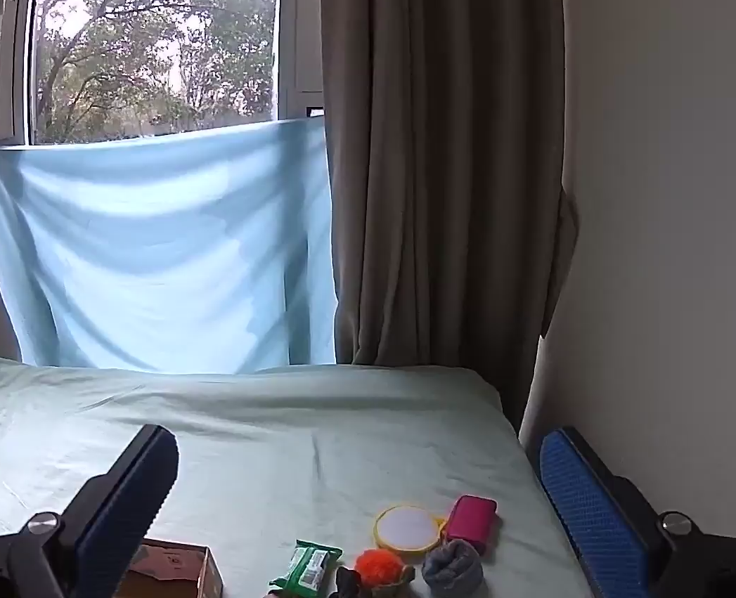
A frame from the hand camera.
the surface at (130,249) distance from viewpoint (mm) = 1028
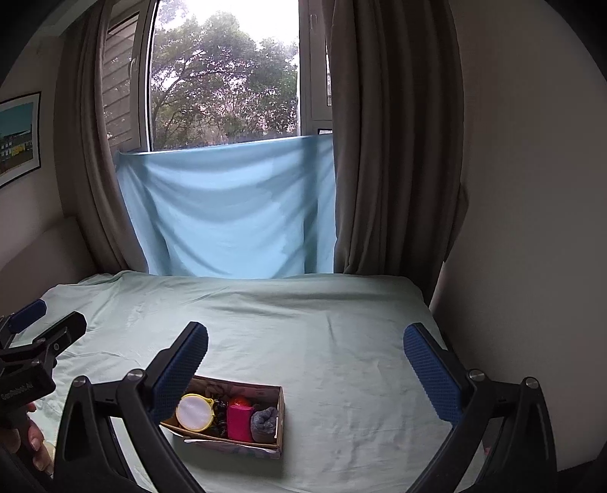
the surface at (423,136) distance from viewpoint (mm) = 713
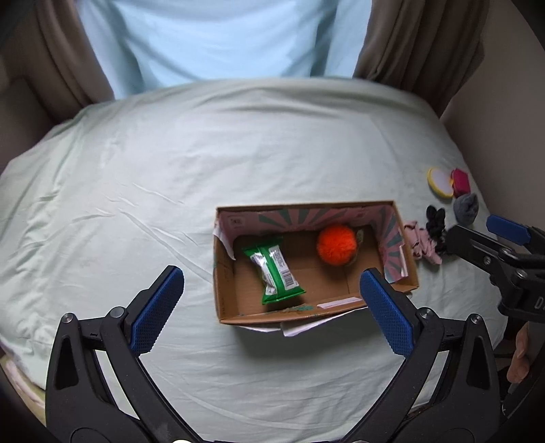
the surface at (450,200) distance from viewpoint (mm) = 447
